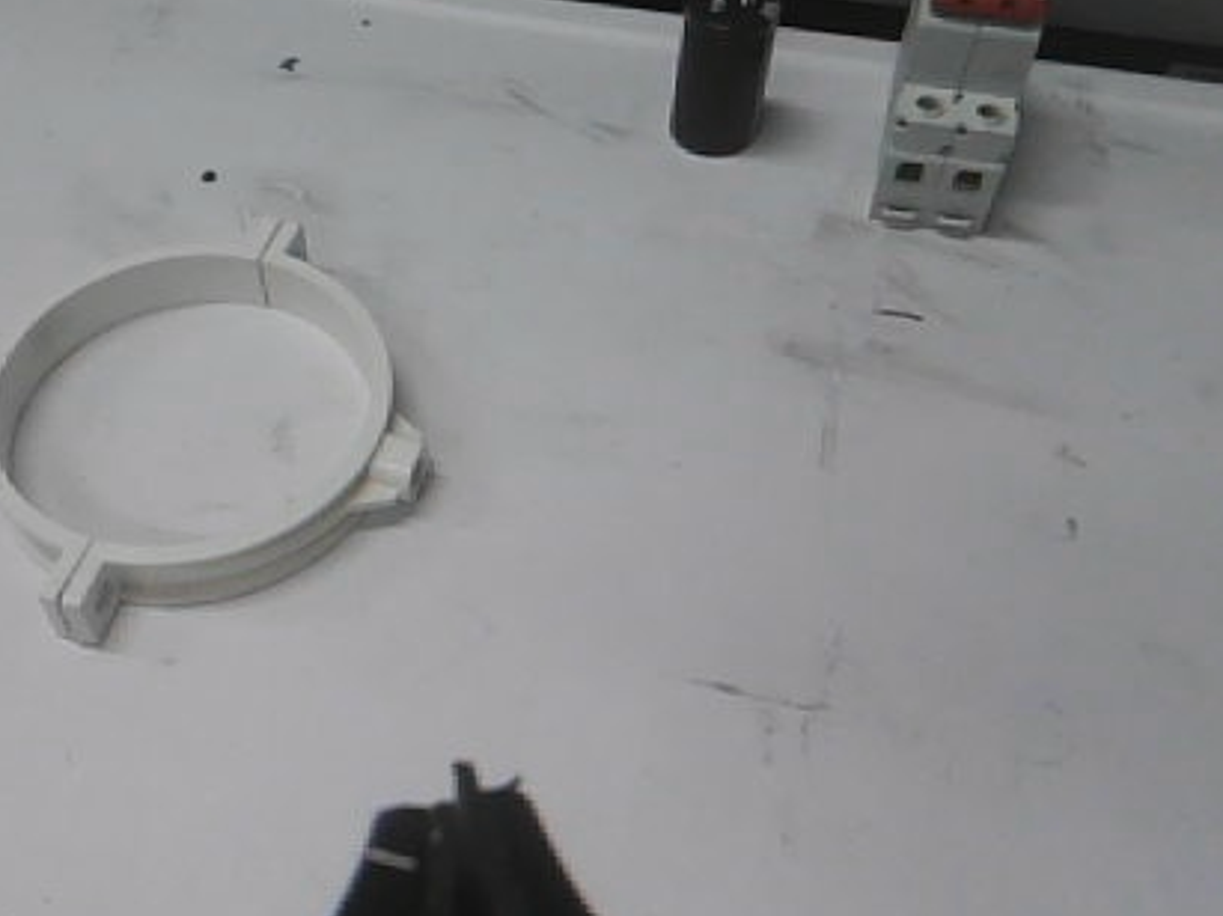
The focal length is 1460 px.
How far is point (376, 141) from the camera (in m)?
0.514
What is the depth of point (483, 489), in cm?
42.3
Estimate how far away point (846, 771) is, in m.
0.367
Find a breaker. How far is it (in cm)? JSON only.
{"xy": [974, 19], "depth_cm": 43.1}
